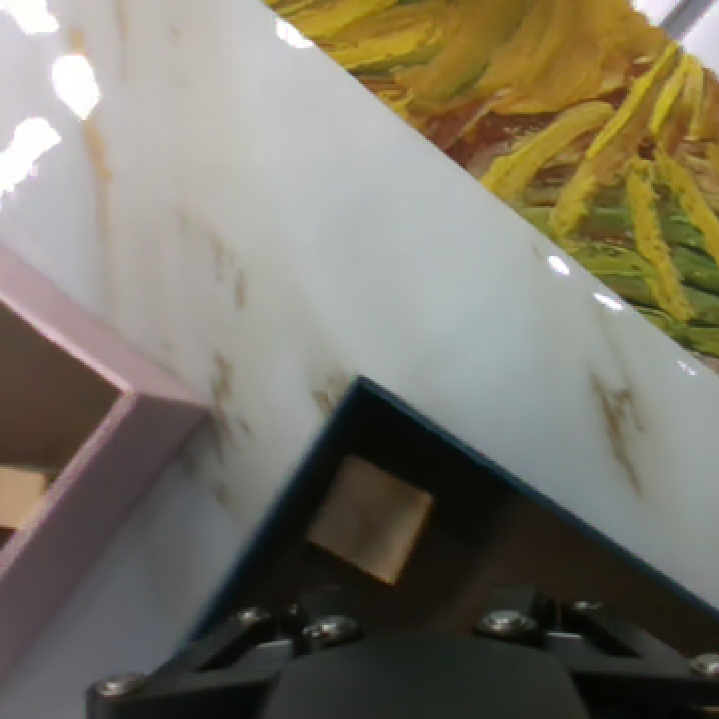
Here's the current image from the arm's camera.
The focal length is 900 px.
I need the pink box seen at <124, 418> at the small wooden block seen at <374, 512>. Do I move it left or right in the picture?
right

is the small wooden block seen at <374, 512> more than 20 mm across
Yes

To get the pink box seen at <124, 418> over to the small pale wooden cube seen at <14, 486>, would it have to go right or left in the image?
left

